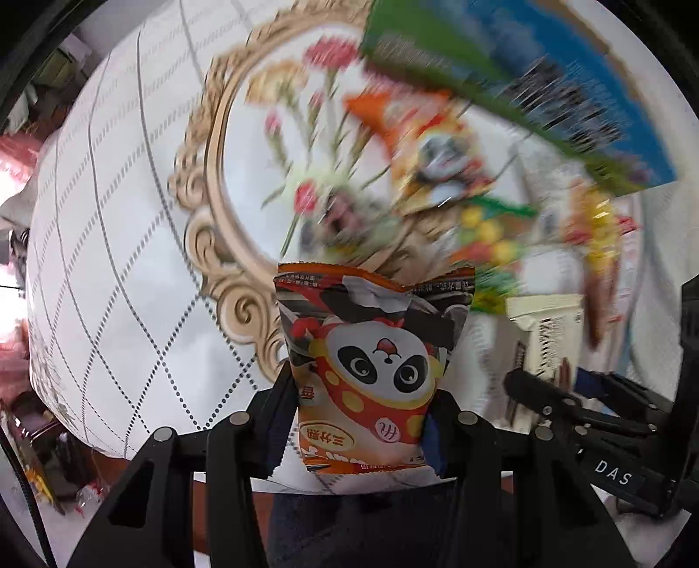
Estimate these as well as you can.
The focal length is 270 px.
Question: So how far away from us is the orange panda-print foil packet at (371, 363) in this picture, in inches? Reply in plain English.
Answer: The orange panda-print foil packet at (371, 363) sits about 3.5 inches away.

Question: what is distance between the spot at pixel (301, 372) and the orange panda-print foil packet at (371, 363)
Use inches. Reply in plain English.
Answer: Straight line: 1.0 inches.

Question: camera to the spot at pixel (445, 181) distance pls
Use inches. Reply in plain English.
Answer: Maybe 6.2 inches.

Question: Let me check the distance from the spot at pixel (420, 129) to the spot at pixel (493, 116). Use inches. Reply in plain English.
Answer: I get 2.8 inches.

Question: Please tell me the depth of the spot at pixel (435, 92) as seen from the camera. Use inches. Reply in plain English.
Answer: Estimated at 6.0 inches.

Question: What's the range from the camera to the spot at pixel (493, 116), in inches? Reply in plain English.
Answer: Roughly 6.1 inches.

Question: In this picture, how far from the camera is the spot at pixel (301, 372), in inches? Reply in plain English.
Answer: Somewhere near 3.7 inches.

